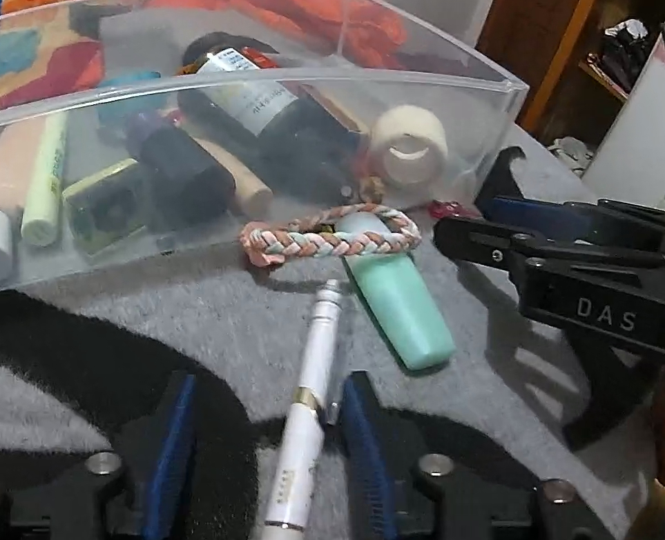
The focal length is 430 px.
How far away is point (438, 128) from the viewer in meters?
0.172

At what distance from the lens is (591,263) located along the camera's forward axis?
12.6 centimetres

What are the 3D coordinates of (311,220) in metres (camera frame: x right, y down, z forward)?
(-0.008, -0.020, 0.173)

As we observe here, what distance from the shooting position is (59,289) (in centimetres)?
13.2

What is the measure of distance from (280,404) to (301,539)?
0.143ft

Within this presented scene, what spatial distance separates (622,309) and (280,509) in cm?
11.1

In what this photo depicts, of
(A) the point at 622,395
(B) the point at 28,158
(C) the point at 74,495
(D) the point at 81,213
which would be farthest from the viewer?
(A) the point at 622,395

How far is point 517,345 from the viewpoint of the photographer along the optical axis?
0.534 feet

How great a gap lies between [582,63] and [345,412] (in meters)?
1.570

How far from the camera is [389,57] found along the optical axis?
24.7cm

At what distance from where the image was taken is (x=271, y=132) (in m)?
0.134

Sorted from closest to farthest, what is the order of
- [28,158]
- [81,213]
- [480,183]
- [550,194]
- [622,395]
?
[28,158]
[81,213]
[622,395]
[480,183]
[550,194]

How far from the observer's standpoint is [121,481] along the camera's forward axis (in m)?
0.068

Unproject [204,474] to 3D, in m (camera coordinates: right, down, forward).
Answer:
(-0.034, 0.057, 0.104)

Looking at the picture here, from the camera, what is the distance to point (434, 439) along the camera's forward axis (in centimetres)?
12.7

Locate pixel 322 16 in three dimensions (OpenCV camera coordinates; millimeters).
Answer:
(-2, -178, 262)

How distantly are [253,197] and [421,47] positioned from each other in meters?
0.147

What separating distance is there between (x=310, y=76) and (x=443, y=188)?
0.353 feet

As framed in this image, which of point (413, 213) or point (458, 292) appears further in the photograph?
point (413, 213)

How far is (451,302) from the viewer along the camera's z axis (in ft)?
0.562

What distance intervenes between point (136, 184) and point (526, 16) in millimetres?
2399

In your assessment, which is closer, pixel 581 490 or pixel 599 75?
pixel 581 490

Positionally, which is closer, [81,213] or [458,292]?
[81,213]
